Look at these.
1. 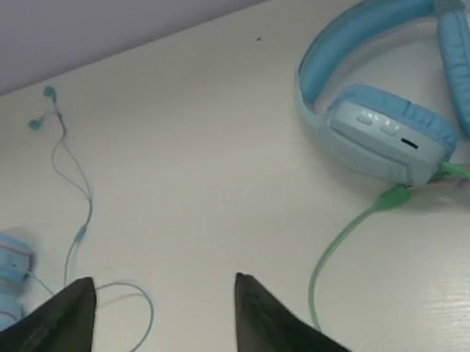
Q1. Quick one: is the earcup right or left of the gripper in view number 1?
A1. right

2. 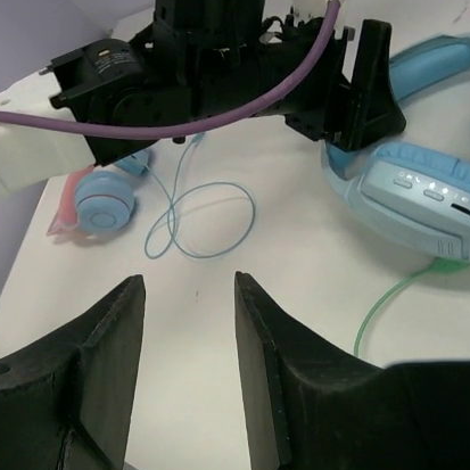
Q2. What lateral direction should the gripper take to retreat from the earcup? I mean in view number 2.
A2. right

